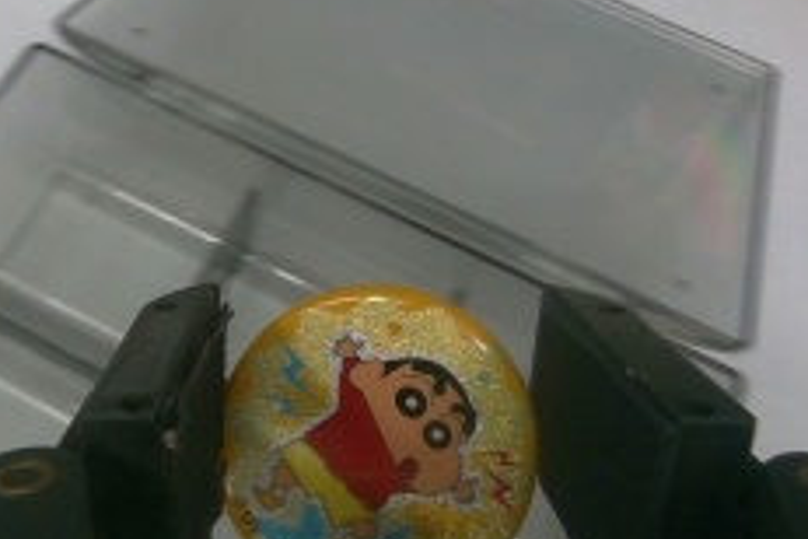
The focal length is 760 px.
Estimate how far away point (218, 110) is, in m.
0.184
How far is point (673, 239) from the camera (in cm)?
22.5
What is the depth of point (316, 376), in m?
0.086
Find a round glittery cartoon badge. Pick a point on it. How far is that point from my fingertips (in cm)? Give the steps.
Where the fingertips would meet: at (362, 366), depth ~ 11.2 cm
Round glittery cartoon badge: at (379, 449), depth ~ 8.5 cm
Forward = object depth - fingertip depth = 8.5 - 11.2 = -2.7 cm
Right of the fingertips ~ 0.0 cm
Down from the fingertips ~ 0.7 cm
Distance = sqrt(forward**2 + right**2 + down**2) = sqrt((-2.7)**2 + 0.0**2 + 0.7**2) = 2.8 cm
